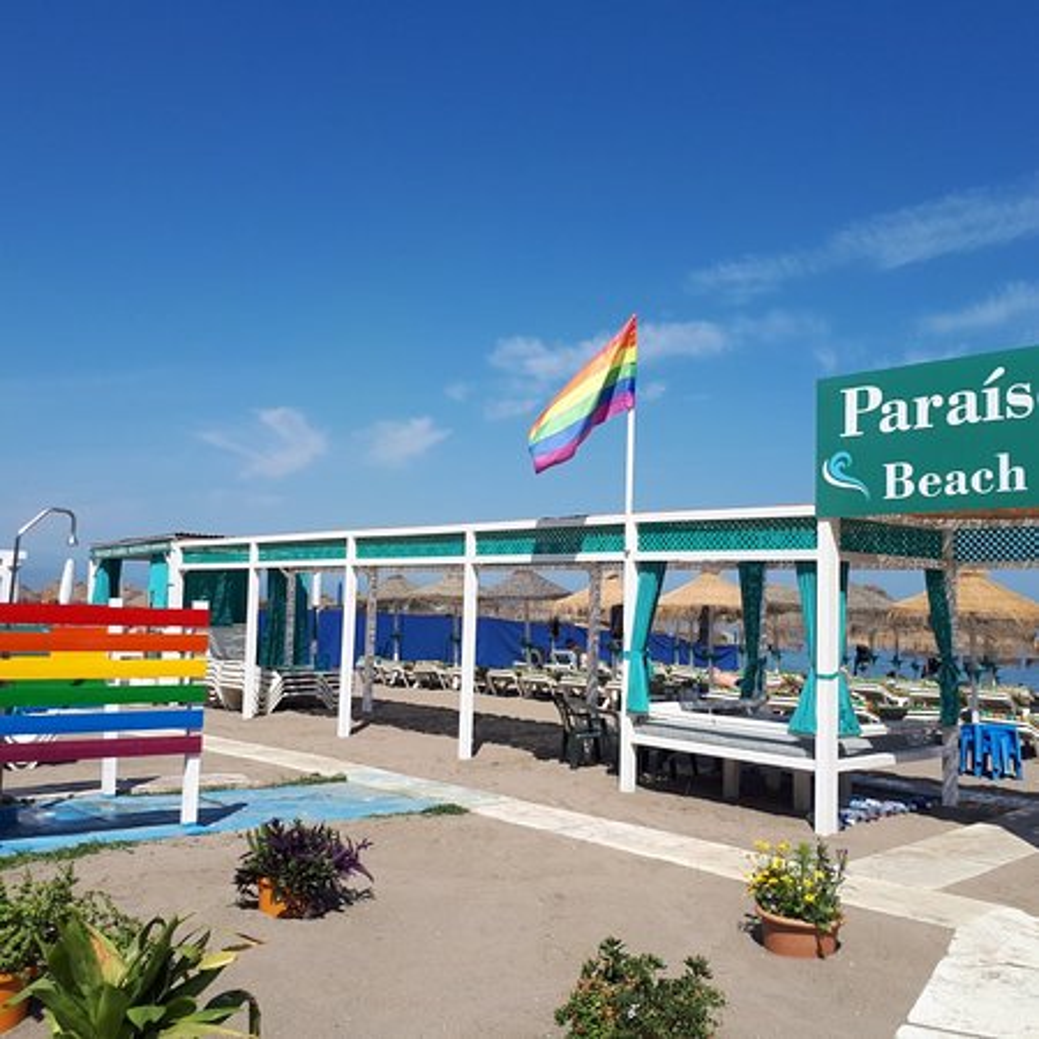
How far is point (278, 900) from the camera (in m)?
6.46
